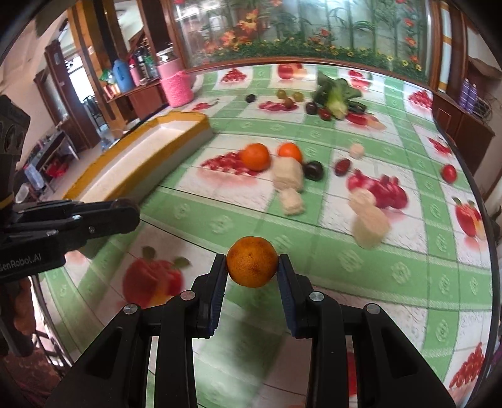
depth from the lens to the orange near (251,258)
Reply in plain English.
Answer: Around 10.5 centimetres.
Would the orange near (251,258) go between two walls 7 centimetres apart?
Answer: Yes.
